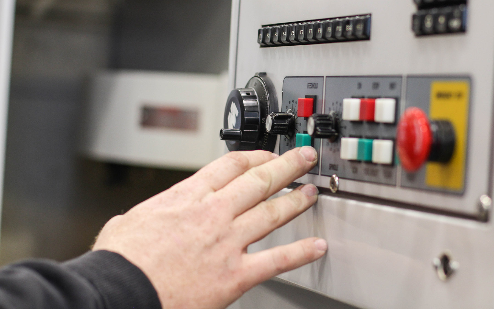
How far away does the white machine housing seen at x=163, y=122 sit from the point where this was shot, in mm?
1597
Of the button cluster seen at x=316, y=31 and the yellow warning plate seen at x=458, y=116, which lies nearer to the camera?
yellow warning plate
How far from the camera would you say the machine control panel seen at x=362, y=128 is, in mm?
522
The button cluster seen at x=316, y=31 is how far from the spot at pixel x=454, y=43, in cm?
14.0
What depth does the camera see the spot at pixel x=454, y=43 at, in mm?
471
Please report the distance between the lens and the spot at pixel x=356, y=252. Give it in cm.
53.0
